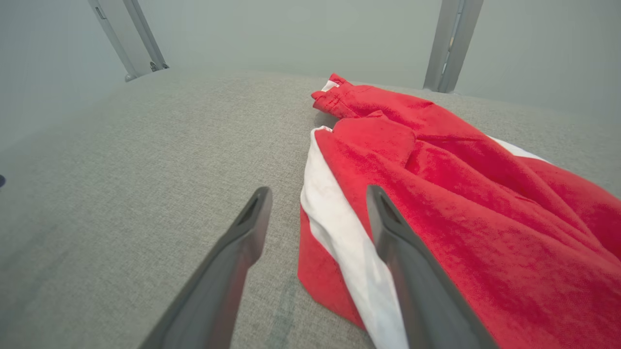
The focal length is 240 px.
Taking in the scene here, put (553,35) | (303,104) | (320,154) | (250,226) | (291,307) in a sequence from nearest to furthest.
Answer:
1. (250,226)
2. (291,307)
3. (320,154)
4. (303,104)
5. (553,35)

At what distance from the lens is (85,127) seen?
1.106 ft

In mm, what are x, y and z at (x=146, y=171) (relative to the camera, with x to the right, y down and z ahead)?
(-168, -2, 243)

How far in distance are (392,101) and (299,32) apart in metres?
0.527

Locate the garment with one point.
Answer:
(461, 193)

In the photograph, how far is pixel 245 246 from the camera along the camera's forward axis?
78mm

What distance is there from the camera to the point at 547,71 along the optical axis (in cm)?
47.2

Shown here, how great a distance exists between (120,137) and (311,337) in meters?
0.325

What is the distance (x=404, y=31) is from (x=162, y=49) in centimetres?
83.3

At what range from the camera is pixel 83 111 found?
0.386m

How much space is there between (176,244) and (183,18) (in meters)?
0.831

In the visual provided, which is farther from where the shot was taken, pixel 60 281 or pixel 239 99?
pixel 239 99

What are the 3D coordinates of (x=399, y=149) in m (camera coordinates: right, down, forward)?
(0.058, -0.016, 0.154)

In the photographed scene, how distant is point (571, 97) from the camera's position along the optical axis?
18.82 inches

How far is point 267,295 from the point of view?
14.7 cm

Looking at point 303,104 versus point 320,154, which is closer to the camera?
point 320,154

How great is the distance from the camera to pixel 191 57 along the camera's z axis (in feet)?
2.718

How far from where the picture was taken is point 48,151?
0.991 ft
